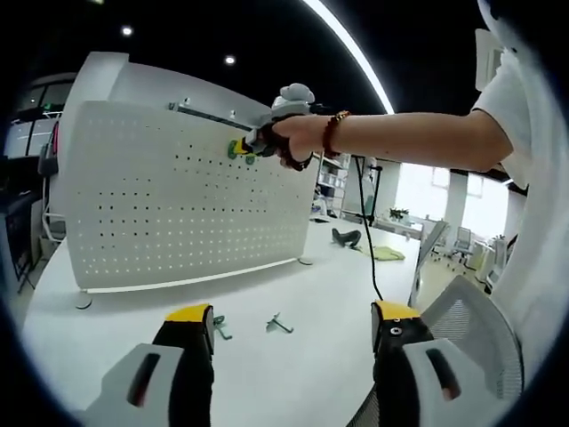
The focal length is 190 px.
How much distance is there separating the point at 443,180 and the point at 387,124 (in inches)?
239.63

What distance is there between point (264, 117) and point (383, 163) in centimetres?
407.7

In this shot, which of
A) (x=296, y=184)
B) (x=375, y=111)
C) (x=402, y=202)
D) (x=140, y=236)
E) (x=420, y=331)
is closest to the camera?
(x=420, y=331)

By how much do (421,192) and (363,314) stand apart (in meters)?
5.727

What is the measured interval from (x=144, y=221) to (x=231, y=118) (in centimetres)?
236.9

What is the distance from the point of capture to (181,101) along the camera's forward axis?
1593 mm

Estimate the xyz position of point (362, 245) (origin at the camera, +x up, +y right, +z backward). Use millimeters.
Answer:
(-161, 437, -1059)

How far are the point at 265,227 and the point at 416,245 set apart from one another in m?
1.383

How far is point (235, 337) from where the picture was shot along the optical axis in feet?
0.855

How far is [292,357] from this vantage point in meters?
0.239

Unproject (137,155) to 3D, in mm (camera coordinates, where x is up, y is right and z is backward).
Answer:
(115, -278, -246)

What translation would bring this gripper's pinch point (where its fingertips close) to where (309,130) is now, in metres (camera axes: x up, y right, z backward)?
(0.171, 0.031, -0.114)

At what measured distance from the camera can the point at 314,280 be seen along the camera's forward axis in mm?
535

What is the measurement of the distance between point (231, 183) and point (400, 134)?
36.0cm

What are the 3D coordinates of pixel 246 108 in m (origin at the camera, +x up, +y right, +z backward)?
(1.943, -0.750, -2.860)

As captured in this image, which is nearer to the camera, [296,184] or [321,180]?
[296,184]

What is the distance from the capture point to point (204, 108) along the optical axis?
2325 millimetres

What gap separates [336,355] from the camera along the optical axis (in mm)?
249

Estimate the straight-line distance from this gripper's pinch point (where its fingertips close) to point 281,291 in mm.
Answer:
349

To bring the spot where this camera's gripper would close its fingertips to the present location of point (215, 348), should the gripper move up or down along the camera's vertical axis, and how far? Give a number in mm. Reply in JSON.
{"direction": "down", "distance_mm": 150}

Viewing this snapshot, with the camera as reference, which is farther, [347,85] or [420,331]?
[347,85]

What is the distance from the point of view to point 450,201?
4.019 meters

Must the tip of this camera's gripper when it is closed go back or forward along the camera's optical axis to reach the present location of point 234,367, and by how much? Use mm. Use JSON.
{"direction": "forward", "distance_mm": 72}

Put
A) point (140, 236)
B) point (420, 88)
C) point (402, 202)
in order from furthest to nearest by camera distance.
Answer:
1. point (402, 202)
2. point (420, 88)
3. point (140, 236)

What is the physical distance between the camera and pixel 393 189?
5.020 metres

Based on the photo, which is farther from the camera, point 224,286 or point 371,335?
point 224,286

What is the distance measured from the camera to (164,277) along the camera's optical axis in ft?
1.099
